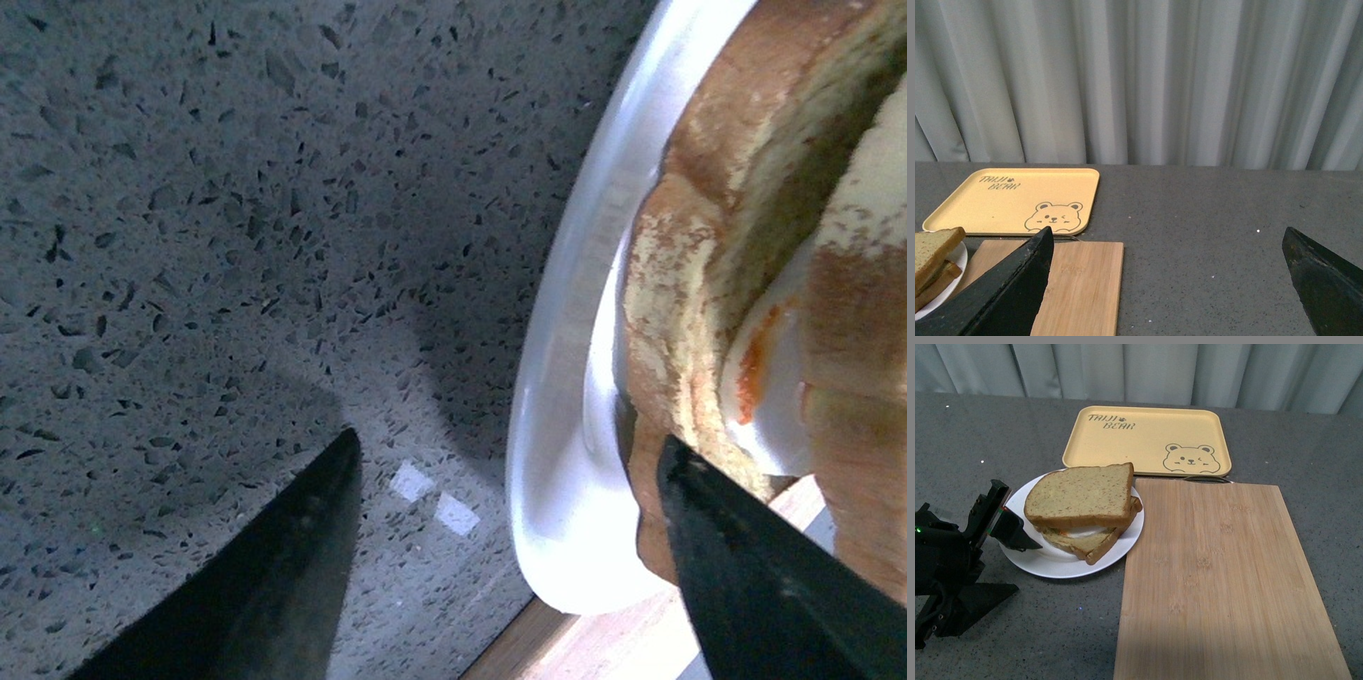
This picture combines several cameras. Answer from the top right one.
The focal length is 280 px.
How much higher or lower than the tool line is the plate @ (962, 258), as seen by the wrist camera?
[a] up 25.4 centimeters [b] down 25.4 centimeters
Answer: [b]
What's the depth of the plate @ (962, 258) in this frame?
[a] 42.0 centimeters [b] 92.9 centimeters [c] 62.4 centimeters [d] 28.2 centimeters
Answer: [a]
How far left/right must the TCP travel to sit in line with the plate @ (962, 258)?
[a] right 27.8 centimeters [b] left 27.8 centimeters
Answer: [b]
